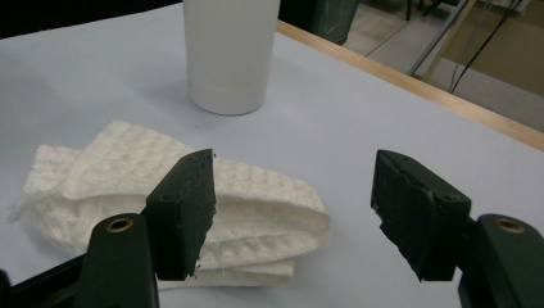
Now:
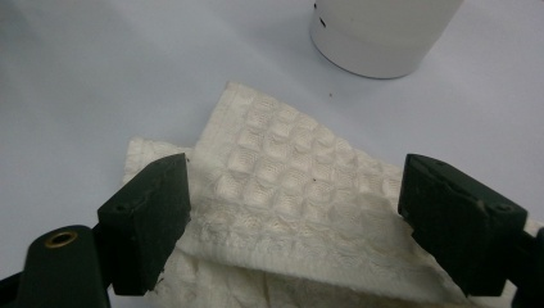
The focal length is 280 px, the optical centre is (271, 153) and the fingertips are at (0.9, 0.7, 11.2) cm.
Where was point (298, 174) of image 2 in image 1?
[151, 162]
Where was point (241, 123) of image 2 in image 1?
[118, 139]
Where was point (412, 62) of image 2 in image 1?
[255, 102]
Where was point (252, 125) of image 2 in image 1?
[124, 139]
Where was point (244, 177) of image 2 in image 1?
[115, 162]
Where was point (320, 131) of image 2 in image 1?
[172, 143]
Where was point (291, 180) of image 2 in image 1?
[146, 164]
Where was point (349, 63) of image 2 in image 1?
[212, 107]
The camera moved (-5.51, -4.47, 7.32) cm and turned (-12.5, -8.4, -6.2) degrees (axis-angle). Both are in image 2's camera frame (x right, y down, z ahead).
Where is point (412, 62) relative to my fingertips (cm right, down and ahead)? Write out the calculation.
Same point in image 1: (255, 102)
Lens distortion: small
Corrected for the turn = (255, 102) rotated by (12.5, 8.4, 6.2) degrees = (306, 36)
Parallax in x = 306 - 412 = -106 px
Pixels from centre = 306 - 271 = 35 px
Depth = (focal length × move right - pixels from centre × move ahead) / parallax = (280 × (-5.51) - 35 × 7.32) / (-106) = (-1542.8 - 256.2) / (-106) = -1799 / (-106) = 17.0 cm
Right of the camera = (x - centre x) × depth / focal length = (412 - 271) × 17.0 / 280 = 8.6 cm
Down from the camera = (y - centre y) × depth / focal length = (62 - 153) × 17.0 / 280 = -5.5 cm
From the fingertips = (right, down, depth) - fingertips = (8.6, -5.5, 17.0) - (0.9, 0.7, 11.2) = (7.7, -6.2, 5.8) cm
Is that point where the fingertips would close? no
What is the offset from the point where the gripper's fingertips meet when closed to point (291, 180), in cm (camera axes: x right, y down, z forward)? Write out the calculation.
Same point in image 1: (146, 164)
Lens distortion: small
Corrected for the turn = (146, 164) rotated by (12.5, 8.4, 6.2) degrees = (193, 92)
Parallax in x = 193 - 291 = -98 px
Pixels from centre = 193 - 271 = -78 px
Depth = (focal length × move right - pixels from centre × move ahead) / parallax = (280 × (-5.51) - (-78) × 7.32) / (-98) = (-1542.8 - (-570.96)) / (-98) = -971.84 / (-98) = 9.9 cm
Right of the camera = (x - centre x) × depth / focal length = (291 - 271) × 9.9 / 280 = 0.7 cm
Down from the camera = (y - centre y) × depth / focal length = (180 - 153) × 9.9 / 280 = 1.0 cm
From the fingertips = (right, down, depth) - fingertips = (0.7, 1.0, 9.9) - (0.9, 0.7, 11.2) = (-0.2, 0.3, -1.3) cm
Is that point where the fingertips would close? yes
